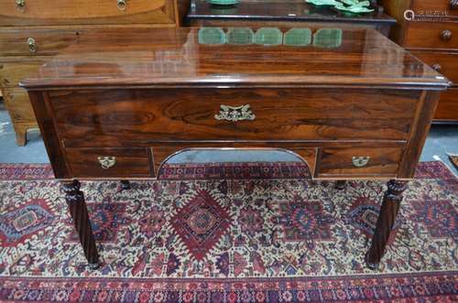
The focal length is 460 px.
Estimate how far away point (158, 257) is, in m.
1.83
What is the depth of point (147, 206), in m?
2.12
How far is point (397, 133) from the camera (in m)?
1.46
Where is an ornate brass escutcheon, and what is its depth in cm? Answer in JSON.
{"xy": [234, 113], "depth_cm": 142.9}
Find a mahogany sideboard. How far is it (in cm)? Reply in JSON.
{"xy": [234, 108], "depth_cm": 142.2}
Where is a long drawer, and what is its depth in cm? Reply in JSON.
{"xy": [230, 108], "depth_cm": 142.3}
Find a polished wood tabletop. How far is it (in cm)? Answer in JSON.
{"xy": [234, 60], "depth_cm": 149.4}
